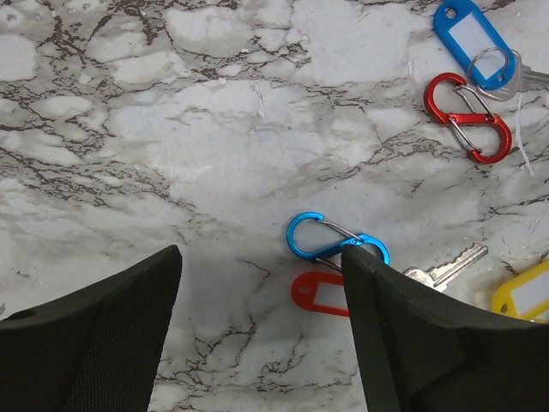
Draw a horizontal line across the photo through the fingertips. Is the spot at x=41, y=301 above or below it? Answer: In the photo, the spot at x=41, y=301 is below the fingertips.
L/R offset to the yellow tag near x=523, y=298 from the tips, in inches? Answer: 4.9in right, approximately.
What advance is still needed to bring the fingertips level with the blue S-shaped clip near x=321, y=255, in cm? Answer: Roughly 0.6cm.
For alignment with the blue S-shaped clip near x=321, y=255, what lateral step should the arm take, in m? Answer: About 0.028m right, I think.
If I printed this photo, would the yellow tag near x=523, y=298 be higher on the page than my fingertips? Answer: No.
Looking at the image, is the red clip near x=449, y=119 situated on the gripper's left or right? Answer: From what I can see, right.
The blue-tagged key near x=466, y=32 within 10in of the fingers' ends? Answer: yes
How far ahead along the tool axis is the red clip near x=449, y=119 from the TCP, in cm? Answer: Approx. 5.0cm.
